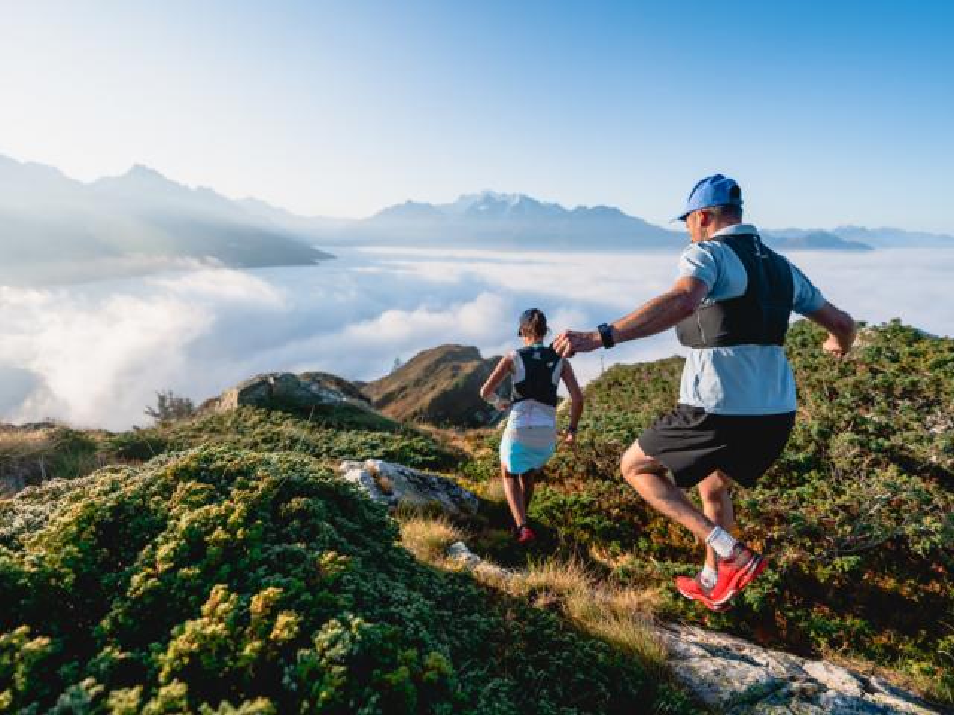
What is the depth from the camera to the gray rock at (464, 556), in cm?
538.7
